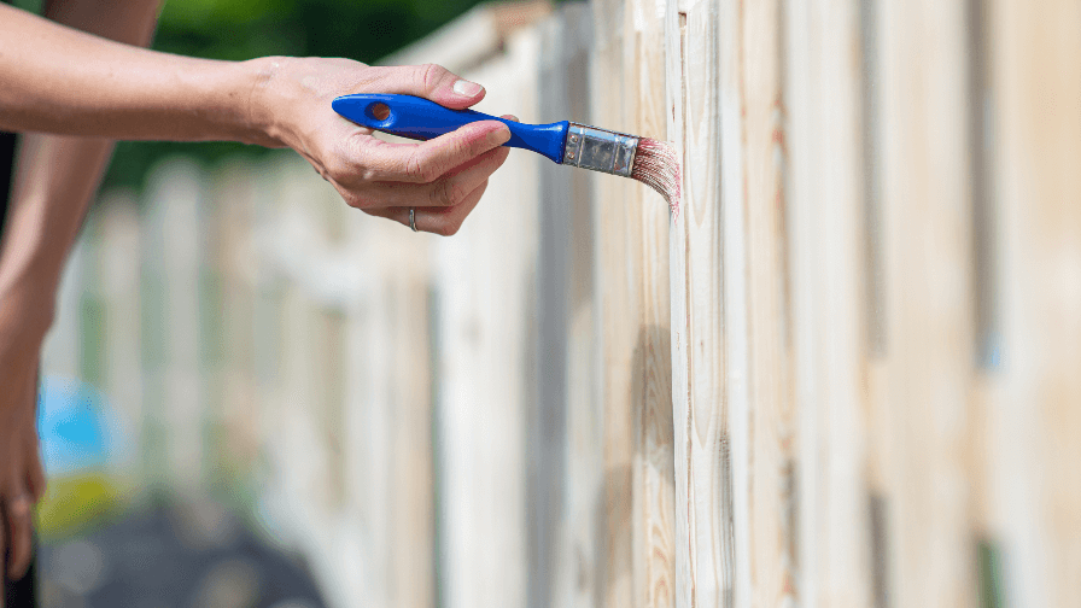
Distance (the paintbrush seen at x=526, y=138, the blue paintbrush handle seen at x=443, y=122) - 4.7 centimetres
the paintbrush span - 19.2 centimetres
length (the blue paintbrush handle) - 12.6 centimetres
